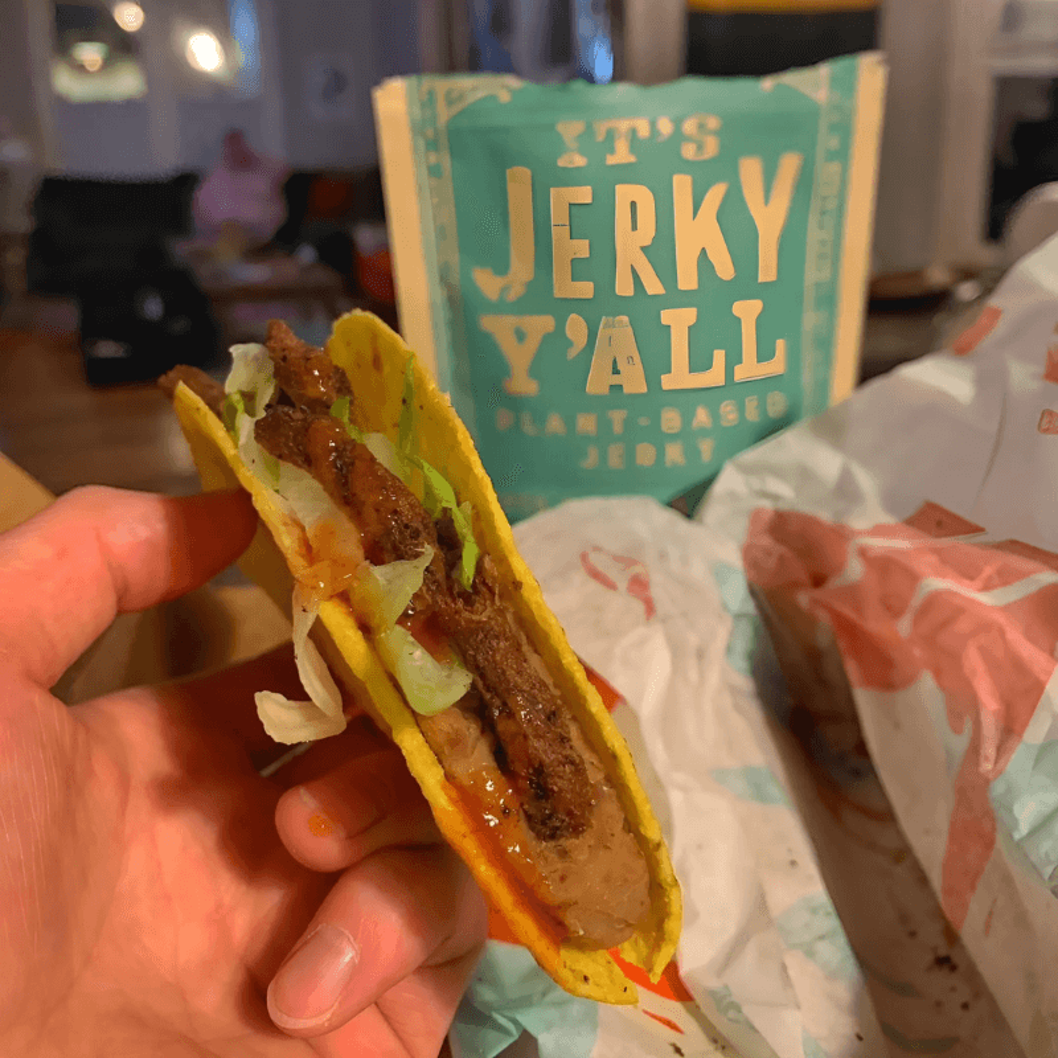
Give an estimate of the overall length of the hard shell taco at x=438, y=640.
=> 5.1 in
teleop here, will the yellow taco shell fit between the pads at 0.8 in open?
=> No
Estimate how far from the lens the yellow taco shell is.
=> 8.8 in
